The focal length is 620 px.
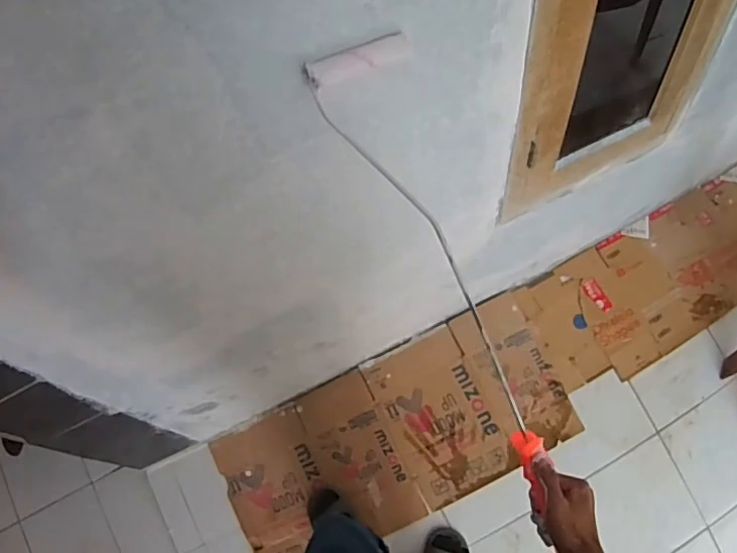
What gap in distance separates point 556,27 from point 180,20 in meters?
0.494

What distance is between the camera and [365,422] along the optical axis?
158.8 centimetres

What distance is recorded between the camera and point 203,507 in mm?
1551

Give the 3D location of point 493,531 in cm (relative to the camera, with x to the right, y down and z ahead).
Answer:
(31.4, 62.6, 142.6)

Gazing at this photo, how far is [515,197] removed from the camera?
116.6 centimetres

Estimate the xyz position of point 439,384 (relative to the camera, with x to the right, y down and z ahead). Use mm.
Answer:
(187, 281, 1606)

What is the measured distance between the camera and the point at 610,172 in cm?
128.4

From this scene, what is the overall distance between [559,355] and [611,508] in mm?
432

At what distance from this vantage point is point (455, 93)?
0.781 metres

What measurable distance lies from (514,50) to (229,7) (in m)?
0.400

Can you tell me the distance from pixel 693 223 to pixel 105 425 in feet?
5.639

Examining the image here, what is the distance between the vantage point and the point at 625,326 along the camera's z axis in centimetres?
161.6

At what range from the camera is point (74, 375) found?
924 mm

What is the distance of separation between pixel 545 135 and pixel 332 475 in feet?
3.347

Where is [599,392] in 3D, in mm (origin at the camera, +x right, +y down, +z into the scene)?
(610, 298, 1538)

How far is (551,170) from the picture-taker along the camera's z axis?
1.145 meters

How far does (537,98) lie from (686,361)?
1039 millimetres

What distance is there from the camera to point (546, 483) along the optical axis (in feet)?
2.004
